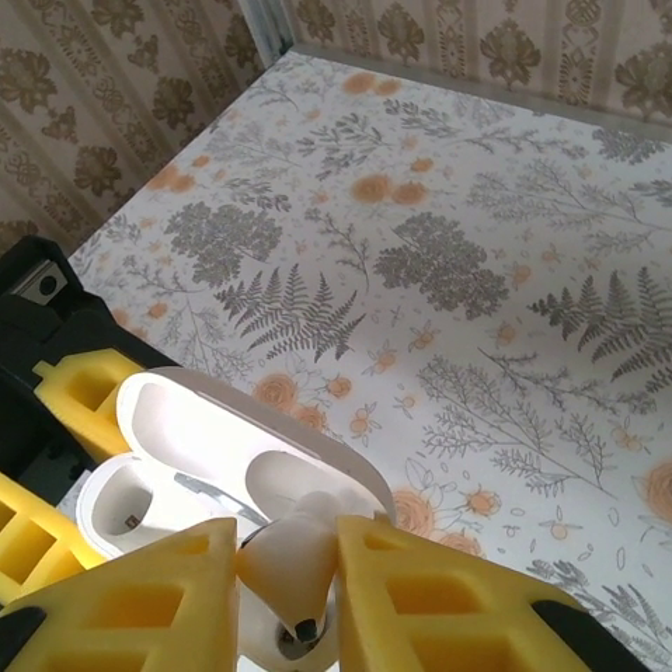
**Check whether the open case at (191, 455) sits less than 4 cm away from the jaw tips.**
Yes.

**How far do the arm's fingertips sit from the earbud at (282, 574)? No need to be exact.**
Around 1 cm to the earbud at (282, 574).

